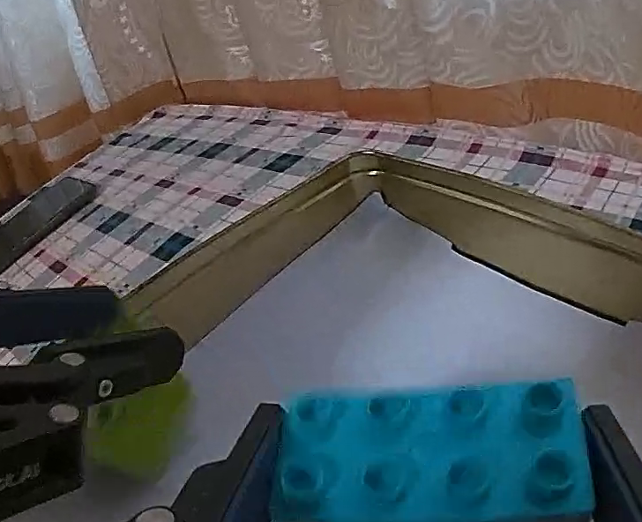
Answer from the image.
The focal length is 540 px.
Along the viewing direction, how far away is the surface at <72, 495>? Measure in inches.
7.6in.
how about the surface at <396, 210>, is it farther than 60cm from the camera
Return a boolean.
False
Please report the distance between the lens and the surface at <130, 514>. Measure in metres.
0.181m.
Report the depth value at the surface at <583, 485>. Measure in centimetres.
8.1cm.
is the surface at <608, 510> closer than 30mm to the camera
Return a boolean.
False
